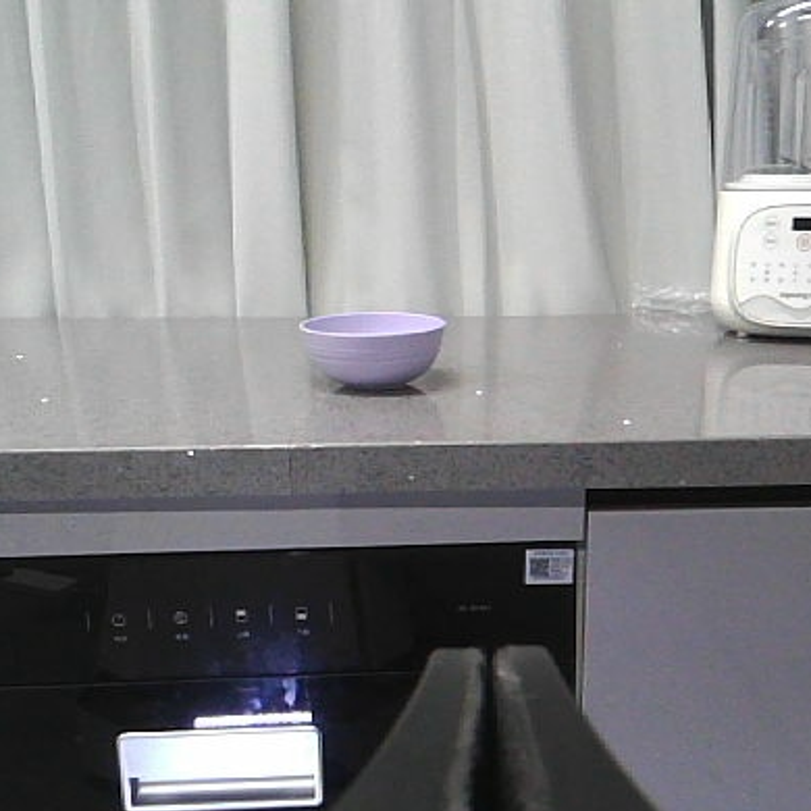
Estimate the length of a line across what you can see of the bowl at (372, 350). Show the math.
True span ≈ 11.7 cm
Edges: (306, 350), (437, 350)
Apparent span = 437 - 306 = 131 px
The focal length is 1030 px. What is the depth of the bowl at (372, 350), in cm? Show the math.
Depth = focal length · true span / apparent span = 1030 · 11.7 / 131 = 92.0 cm
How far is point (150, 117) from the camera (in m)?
1.289
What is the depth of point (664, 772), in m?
0.891
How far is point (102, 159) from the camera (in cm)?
132.0
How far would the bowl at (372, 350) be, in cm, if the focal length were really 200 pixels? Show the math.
Depth = focal length · true span / apparent span = 200 · 11.7 / 131 = 17.9 cm
